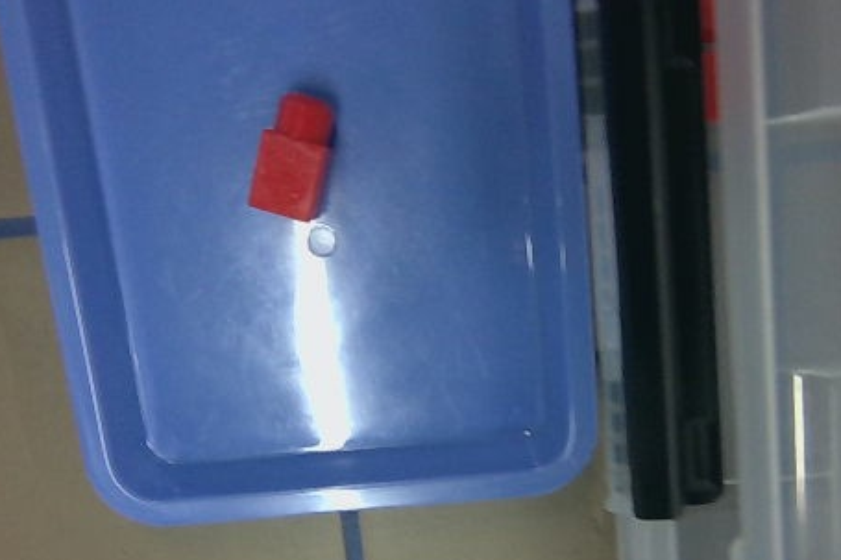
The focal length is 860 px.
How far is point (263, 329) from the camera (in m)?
0.456
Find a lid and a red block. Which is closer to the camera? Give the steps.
Lid: at (390, 350), depth ≈ 45.9 cm
Red block: at (292, 156), depth ≈ 40.7 cm
Depths: 40.7 < 45.9
Answer: red block
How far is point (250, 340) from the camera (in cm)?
45.7
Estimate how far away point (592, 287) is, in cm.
42.8
